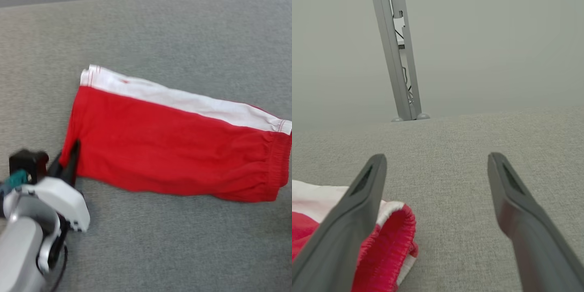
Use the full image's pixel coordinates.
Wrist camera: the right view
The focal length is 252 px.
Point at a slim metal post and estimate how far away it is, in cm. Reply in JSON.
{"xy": [393, 37], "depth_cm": 60.6}
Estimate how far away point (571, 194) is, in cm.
21.8
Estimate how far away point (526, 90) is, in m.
0.67
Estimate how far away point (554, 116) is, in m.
0.36
